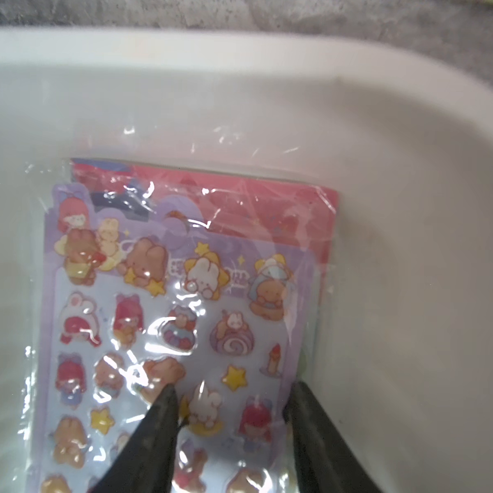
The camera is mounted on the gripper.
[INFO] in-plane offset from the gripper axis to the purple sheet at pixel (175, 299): Left 0.023 m and up 0.028 m.
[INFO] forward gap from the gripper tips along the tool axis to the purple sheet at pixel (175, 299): 0.017 m.
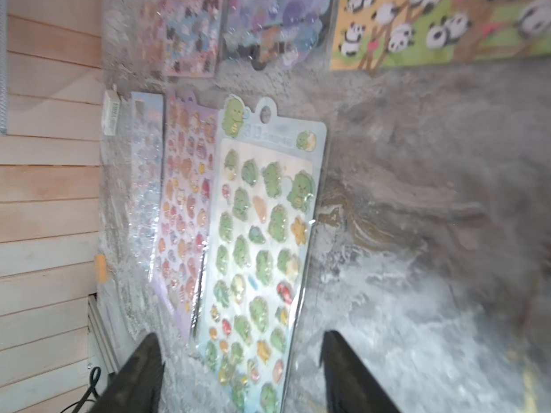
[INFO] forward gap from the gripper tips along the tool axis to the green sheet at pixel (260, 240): 0.088 m.
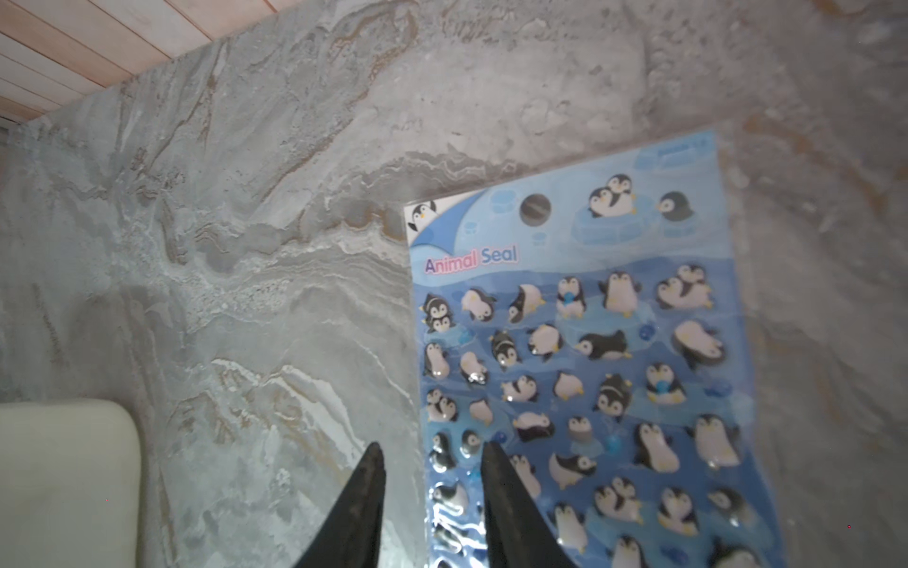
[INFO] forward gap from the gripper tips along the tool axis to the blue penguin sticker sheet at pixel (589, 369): 0.014 m.
